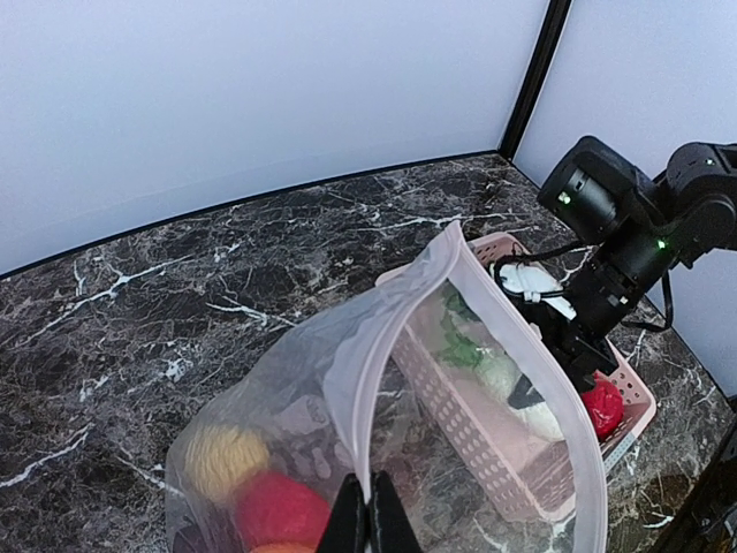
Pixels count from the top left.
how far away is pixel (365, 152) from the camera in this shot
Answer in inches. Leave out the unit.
26.7
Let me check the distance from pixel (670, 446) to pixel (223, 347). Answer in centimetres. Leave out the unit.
59.7
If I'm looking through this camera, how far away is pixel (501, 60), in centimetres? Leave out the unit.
65.2
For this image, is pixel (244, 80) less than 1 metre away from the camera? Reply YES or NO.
YES
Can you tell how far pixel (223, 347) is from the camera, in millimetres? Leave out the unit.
425
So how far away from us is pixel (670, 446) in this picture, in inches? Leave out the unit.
15.2
